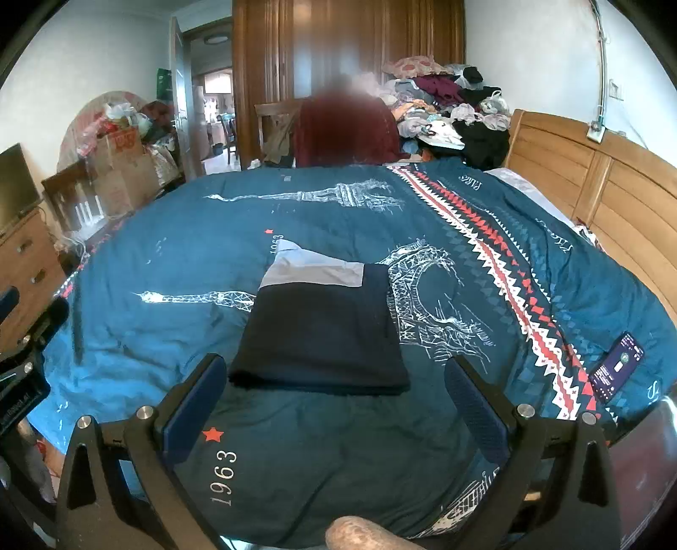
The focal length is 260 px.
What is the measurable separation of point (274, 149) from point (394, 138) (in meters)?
0.763

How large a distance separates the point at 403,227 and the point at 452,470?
0.625m

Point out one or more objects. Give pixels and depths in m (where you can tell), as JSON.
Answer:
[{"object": "wooden headboard", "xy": [593, 186]}, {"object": "folded dark navy garment", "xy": [322, 334], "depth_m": 0.431}, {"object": "phone", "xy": [617, 367]}, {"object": "blue Eiffel-tower bedspread", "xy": [295, 220], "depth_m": 0.779}]

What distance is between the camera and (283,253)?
2.086 feet

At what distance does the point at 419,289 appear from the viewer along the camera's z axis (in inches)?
21.26

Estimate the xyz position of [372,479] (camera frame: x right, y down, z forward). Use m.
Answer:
(0.045, 0.255, 0.264)

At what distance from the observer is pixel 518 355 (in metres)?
0.384

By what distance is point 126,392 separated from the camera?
0.318 m

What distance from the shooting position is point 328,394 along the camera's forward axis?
0.365 meters

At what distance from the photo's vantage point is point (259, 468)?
26.7 centimetres

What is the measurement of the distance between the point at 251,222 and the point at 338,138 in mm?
968

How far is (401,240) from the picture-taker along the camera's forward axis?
683 millimetres

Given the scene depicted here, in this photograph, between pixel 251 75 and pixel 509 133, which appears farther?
pixel 251 75

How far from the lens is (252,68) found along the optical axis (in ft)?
5.032

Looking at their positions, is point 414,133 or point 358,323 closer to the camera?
point 358,323

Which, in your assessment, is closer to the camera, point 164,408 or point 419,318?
point 164,408

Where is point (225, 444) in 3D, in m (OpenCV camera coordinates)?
(-0.157, 0.227, 0.288)

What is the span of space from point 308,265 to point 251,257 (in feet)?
0.514
